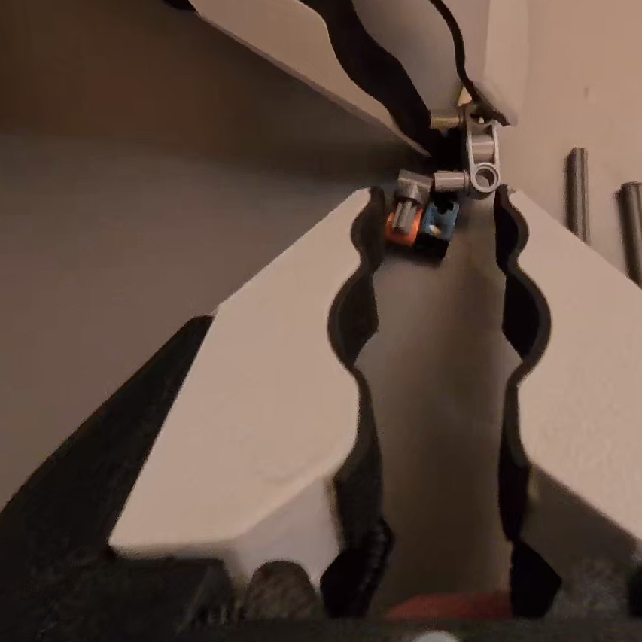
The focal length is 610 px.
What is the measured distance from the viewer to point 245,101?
16.2cm

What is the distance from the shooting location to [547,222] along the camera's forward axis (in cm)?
10.9

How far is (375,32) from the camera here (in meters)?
0.159

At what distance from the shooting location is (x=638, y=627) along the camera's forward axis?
0.167 ft

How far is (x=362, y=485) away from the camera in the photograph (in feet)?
0.246

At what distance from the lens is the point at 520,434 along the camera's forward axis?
0.073 m

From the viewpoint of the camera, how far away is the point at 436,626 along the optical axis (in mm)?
55
